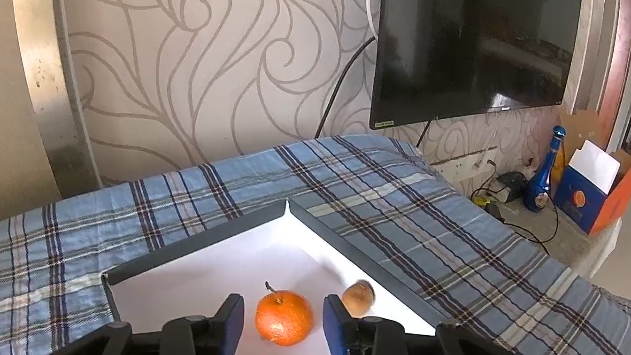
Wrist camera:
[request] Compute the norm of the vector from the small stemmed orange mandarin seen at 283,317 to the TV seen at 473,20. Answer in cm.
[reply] About 65.6 centimeters apart.
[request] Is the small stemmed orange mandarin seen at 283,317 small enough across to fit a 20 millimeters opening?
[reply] No.
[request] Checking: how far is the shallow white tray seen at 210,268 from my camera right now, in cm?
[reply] Around 28.0 centimeters.
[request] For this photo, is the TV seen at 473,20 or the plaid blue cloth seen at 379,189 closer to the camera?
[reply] The nearer one is the plaid blue cloth.
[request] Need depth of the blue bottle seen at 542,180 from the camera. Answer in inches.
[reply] Close to 36.7 inches.
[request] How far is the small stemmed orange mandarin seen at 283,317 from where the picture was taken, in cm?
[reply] Approximately 21.9 centimeters.
